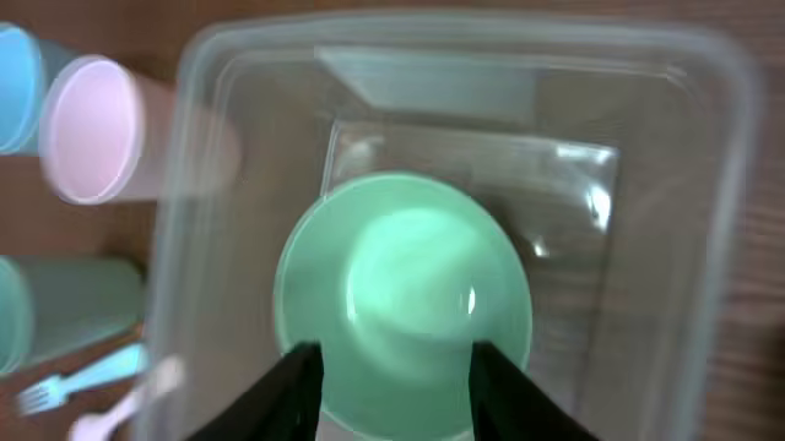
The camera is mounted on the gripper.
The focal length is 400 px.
**Question:** If a conveyor moved the teal cup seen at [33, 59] sideways until it reached the gripper, would it carry the teal cup left or right in the camera image?
(a) right
(b) left
**Answer:** (a)

**Question:** Scanning the photo from its left edge to its right, does the centre come before or after the teal cup?
(a) after
(b) before
**Answer:** (a)

